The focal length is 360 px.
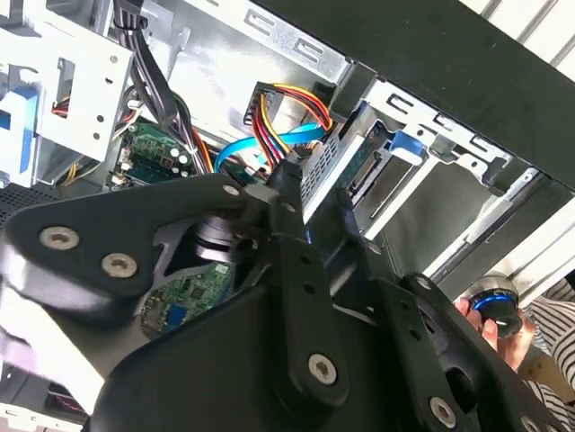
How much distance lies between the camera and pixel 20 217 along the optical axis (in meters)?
0.067

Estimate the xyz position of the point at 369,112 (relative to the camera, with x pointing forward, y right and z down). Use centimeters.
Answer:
(19.8, 4.7, -5.7)

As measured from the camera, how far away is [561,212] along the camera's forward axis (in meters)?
0.390

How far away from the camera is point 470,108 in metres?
0.152

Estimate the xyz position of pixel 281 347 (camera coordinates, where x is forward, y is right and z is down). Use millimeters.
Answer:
(66, -1, 25)

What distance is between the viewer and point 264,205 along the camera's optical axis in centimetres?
11.4

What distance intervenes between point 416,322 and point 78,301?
75 millimetres

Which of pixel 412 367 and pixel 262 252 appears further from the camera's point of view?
pixel 262 252

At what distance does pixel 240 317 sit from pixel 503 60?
0.472 feet

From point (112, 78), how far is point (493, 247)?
212 millimetres

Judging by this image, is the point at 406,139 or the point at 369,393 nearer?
the point at 369,393

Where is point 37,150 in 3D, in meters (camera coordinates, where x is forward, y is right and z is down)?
(0.188, -0.132, -0.034)

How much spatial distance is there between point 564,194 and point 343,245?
0.130 metres

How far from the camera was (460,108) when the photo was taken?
0.152m

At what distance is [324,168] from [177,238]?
0.148 m

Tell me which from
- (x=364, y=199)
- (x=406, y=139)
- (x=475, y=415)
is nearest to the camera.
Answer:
(x=475, y=415)

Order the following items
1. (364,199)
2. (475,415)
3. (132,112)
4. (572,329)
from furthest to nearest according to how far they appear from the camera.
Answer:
(572,329) → (132,112) → (364,199) → (475,415)

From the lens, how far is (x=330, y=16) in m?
0.135

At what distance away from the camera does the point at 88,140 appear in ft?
0.581

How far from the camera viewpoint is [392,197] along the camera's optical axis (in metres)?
0.204

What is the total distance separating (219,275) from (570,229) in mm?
410

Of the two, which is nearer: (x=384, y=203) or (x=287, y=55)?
(x=287, y=55)

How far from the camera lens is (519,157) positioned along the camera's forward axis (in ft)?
0.539
